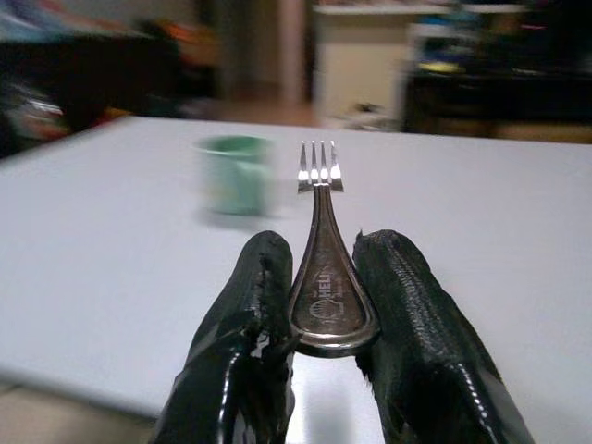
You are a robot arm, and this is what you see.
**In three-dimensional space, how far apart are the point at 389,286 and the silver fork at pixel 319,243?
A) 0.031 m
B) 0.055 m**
A) 0.031 m

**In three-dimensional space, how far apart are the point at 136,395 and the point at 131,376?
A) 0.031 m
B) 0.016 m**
B) 0.016 m

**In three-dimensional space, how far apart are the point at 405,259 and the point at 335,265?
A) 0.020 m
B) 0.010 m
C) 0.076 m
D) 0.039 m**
A) 0.020 m

